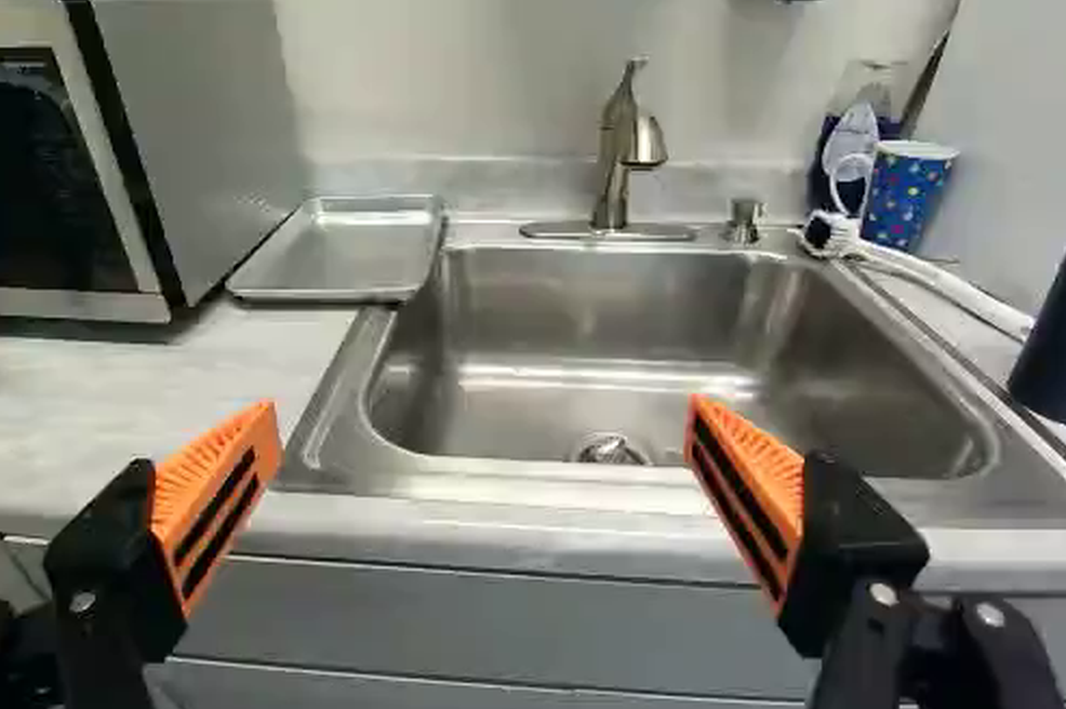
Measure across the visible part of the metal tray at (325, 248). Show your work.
Physical size ≈ 23.6 cm
Edges: (262, 248), (437, 248)
Size in the image = 437 - 262 = 175 px
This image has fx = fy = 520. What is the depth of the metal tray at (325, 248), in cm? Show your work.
Distance from the camera = focal length * physical size / size in the image = 520 * 23.6 / 175 = 70.1 cm
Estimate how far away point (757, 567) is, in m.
0.14
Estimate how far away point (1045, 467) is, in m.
0.38
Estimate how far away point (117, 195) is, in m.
0.46
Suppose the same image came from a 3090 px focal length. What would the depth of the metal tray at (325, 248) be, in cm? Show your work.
Distance from the camera = focal length * physical size / size in the image = 3090 * 23.6 / 175 = 416.7 cm
